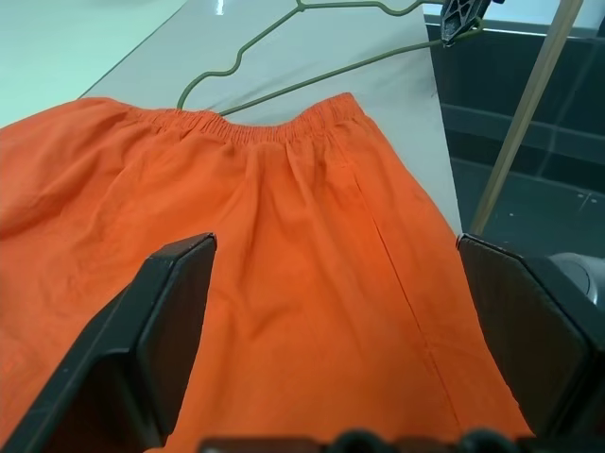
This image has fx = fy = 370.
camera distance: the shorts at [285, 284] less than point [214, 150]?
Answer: yes
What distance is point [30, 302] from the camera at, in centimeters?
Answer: 20.8 cm
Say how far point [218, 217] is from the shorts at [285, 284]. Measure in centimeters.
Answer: 6.7 cm
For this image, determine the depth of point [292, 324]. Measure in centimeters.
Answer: 18.7 cm
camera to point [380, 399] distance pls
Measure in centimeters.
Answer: 16.0 cm
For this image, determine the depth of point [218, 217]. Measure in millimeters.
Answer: 238 mm
